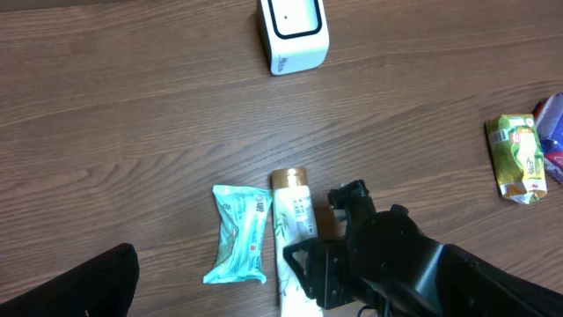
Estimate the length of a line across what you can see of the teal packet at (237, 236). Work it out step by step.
Real size: about 12.2 cm
Edge pixels: (234, 281), (241, 186)
Size in pixels = sqrt((241 - 234)^2 + (281 - 186)^2) = 95 px
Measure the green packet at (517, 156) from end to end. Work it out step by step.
Real size: about 14.3 cm
Edge pixels: (509, 114), (527, 203)
Size in pixels = sqrt((527 - 509)^2 + (203 - 114)^2) = 91 px
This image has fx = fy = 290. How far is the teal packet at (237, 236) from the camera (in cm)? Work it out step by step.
Distance from the camera = focal length * real size / size in pixels = 290 * 12.2 / 95 = 37.2 cm
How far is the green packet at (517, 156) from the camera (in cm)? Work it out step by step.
Distance from the camera = focal length * real size / size in pixels = 290 * 14.3 / 91 = 45.6 cm
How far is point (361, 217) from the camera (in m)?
0.307
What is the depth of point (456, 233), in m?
0.448
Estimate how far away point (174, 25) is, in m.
0.448
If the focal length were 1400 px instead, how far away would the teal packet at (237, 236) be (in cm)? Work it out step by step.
Distance from the camera = focal length * real size / size in pixels = 1400 * 12.2 / 95 = 179.8 cm
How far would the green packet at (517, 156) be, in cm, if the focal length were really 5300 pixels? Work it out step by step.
Distance from the camera = focal length * real size / size in pixels = 5300 * 14.3 / 91 = 832.9 cm
